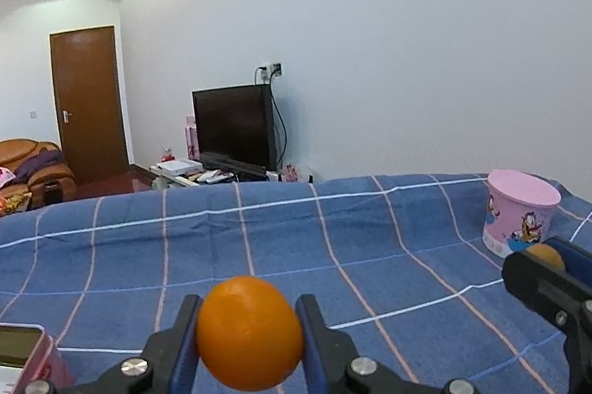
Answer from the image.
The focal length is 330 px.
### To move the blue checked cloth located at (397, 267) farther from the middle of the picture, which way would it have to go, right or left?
right

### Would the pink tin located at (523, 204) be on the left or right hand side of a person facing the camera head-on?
left

